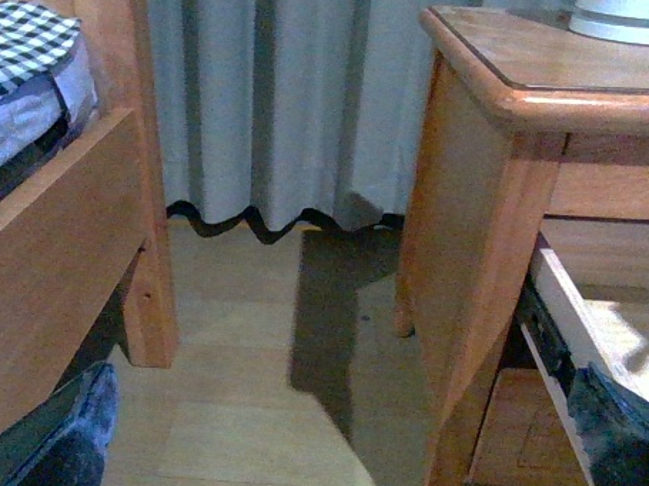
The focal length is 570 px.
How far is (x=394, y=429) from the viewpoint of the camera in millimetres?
754

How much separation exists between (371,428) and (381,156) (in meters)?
0.516

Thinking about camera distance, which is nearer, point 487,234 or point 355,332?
point 487,234

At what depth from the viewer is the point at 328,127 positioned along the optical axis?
1.076 m

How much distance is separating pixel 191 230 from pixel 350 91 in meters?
0.450

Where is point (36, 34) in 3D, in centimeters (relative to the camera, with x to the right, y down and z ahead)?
(-24.7, -17.8, 47.8)

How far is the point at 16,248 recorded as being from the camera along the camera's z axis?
373mm

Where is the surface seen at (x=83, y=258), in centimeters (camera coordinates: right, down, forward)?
(-21.2, 1.4, 48.9)

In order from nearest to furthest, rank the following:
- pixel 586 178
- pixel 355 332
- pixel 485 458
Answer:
pixel 586 178 → pixel 485 458 → pixel 355 332

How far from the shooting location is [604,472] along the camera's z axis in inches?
3.52

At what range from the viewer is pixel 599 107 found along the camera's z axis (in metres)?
0.370

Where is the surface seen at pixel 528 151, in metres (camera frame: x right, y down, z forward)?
(0.138, -0.061, 0.396)

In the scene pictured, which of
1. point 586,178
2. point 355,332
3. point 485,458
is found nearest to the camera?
point 586,178

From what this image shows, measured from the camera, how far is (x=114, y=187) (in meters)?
0.552

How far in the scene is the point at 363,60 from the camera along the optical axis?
3.220 ft

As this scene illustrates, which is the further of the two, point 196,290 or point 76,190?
point 196,290

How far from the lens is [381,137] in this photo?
1.049m

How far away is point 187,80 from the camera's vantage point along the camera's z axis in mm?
1001

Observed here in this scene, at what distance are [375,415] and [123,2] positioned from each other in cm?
58.5

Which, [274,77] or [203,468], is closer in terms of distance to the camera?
[203,468]

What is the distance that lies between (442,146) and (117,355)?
1.877 feet

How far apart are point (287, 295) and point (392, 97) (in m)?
0.397

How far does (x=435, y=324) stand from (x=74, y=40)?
0.429 meters
